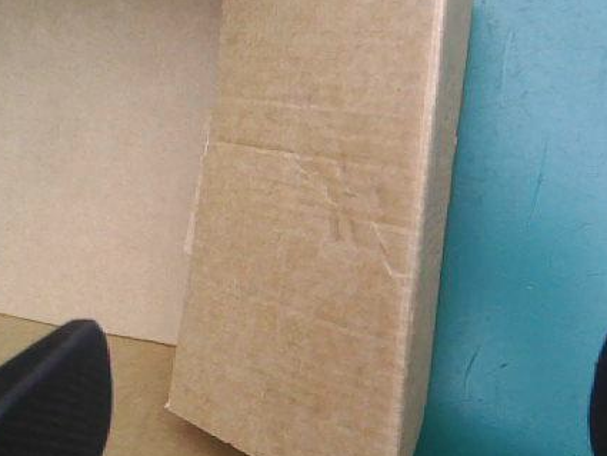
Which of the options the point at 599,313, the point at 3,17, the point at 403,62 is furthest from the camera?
the point at 3,17

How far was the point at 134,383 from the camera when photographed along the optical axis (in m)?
0.305

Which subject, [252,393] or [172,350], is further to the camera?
[172,350]

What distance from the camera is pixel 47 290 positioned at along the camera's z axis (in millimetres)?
370

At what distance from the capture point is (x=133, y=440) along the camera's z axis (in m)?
0.259

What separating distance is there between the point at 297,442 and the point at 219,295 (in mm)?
59

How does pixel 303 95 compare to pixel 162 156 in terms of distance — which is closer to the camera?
pixel 303 95

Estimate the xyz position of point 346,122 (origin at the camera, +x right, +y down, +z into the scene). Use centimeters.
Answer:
(1.4, -3.4, 22.6)

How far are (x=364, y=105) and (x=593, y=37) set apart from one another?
0.131 m

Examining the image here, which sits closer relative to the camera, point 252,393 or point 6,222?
point 252,393

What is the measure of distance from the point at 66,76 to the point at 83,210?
0.225 ft

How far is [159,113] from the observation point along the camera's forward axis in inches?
13.75

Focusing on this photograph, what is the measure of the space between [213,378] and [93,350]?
0.465 feet

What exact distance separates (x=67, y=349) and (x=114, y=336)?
25.9 cm

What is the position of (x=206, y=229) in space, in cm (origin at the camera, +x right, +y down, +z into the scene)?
(-3.6, 0.0, 26.4)

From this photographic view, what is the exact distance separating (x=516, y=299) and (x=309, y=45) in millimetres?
146

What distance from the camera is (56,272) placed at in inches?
14.50

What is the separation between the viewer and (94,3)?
0.357m

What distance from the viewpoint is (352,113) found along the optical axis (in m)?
0.225

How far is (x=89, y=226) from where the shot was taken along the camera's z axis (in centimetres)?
36.2

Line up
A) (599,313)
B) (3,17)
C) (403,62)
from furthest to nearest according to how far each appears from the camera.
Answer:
1. (3,17)
2. (599,313)
3. (403,62)

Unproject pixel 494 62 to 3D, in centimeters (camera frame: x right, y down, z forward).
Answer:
(8.4, -7.3, 30.3)

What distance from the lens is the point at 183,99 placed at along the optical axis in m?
0.345
